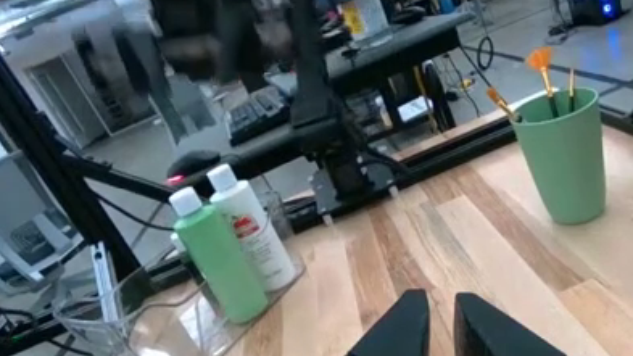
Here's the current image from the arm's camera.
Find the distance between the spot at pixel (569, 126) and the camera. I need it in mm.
460 millimetres
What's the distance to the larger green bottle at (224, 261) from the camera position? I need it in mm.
601 millimetres
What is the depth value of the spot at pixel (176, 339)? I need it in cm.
65.8 centimetres
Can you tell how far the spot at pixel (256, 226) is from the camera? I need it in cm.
64.0 centimetres
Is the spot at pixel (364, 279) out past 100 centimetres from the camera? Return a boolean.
false
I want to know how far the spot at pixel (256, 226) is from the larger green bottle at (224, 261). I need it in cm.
6.2 centimetres
